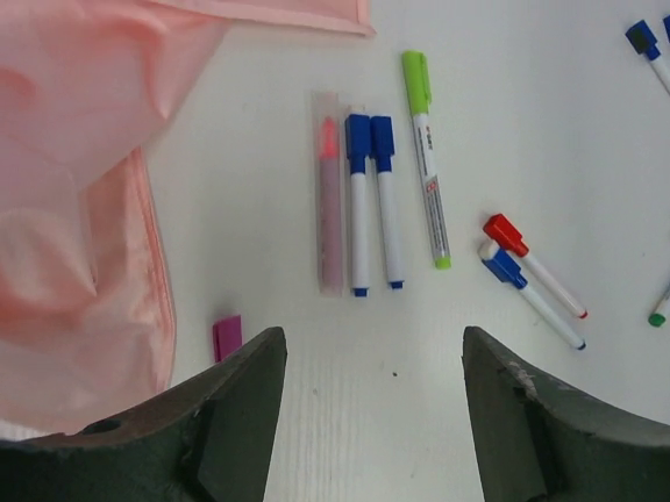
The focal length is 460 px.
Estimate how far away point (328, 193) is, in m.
0.260
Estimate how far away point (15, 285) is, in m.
0.162
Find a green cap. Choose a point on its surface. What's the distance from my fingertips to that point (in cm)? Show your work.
Where the fingertips would meet: at (372, 336), depth ≈ 14.9 cm
Green cap: at (414, 61), depth ≈ 28.6 cm
Ahead = object depth − fingertip depth = 28.6 − 14.9 = 13.7 cm
Right of the fingertips ≈ 2.5 cm
Down from the fingertips ≈ -15.7 cm
Straight-line distance = √(ahead² + right² + down²) = √(13.7² + 2.5² + (-15.7)²) = 21.0 cm
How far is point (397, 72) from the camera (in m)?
0.291
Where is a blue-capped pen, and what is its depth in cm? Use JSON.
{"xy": [494, 256], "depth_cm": 29.9}
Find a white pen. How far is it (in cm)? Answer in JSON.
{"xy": [642, 40], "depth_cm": 37.3}
